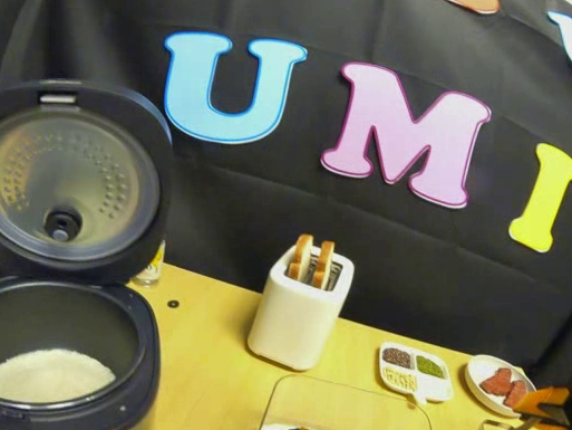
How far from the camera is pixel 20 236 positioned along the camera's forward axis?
1.038 feet

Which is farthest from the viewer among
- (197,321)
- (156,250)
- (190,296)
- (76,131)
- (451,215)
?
(451,215)

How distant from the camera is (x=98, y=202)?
33.0 centimetres

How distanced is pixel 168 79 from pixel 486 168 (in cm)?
78.6

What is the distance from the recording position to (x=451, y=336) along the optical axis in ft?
2.696

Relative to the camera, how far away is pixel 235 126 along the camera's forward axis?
0.790 metres

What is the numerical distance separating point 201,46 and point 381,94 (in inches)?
17.07

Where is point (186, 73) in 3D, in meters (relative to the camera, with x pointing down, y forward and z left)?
(-0.397, 0.779, 0.215)

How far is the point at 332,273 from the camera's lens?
593 mm

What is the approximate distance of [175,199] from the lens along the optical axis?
2.728 ft

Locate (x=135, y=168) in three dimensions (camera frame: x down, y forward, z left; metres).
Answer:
(-0.055, 0.316, 0.139)

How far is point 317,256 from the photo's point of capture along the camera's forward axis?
60.6 cm

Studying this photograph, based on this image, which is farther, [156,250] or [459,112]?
[459,112]

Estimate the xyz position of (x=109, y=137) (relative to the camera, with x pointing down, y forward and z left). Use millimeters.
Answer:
(-85, 289, 153)

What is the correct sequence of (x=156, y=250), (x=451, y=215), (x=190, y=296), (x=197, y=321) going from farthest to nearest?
(x=451, y=215)
(x=190, y=296)
(x=197, y=321)
(x=156, y=250)

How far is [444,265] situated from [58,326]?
0.801m

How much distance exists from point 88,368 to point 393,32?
3.090ft

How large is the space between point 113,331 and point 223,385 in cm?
20.7

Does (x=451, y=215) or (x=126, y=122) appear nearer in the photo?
(x=126, y=122)

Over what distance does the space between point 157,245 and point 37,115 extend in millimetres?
201

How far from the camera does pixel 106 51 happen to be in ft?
2.531

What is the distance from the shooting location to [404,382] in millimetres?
544

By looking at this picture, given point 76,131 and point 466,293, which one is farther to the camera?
point 466,293
